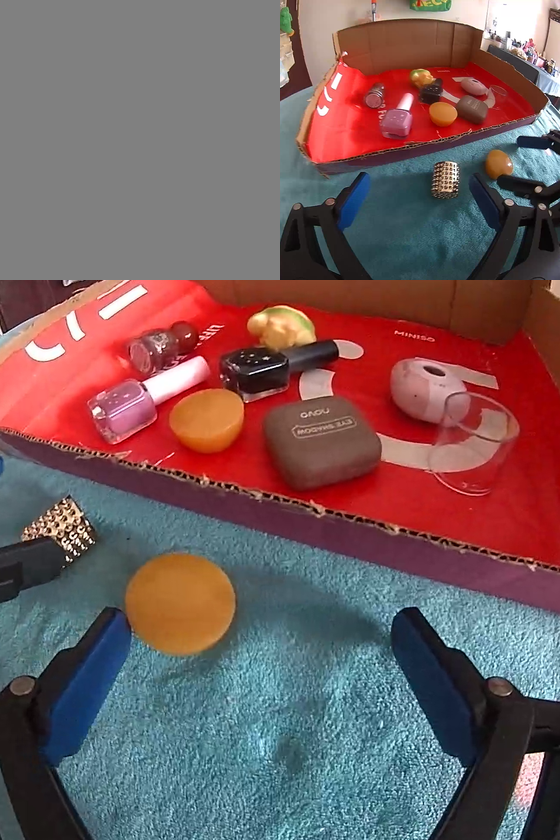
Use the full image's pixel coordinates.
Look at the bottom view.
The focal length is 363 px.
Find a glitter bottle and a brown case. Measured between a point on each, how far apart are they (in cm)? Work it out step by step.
Glitter bottle: pixel (156, 346), depth ≈ 22.8 cm
Brown case: pixel (321, 443), depth ≈ 15.1 cm
Difference across the image ≈ 13.2 cm
Depth difference = 22.8 - 15.1 = 7.7 cm
Total distance = √(difference across the image² + depth difference²) = √(13.2² + 7.7²) = 15.3 cm
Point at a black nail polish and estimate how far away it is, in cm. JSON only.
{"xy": [259, 372], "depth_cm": 18.9}
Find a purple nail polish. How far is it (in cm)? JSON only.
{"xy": [126, 407], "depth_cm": 18.5}
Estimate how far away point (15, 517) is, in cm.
17.0
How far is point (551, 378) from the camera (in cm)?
16.7
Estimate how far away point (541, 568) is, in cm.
7.9
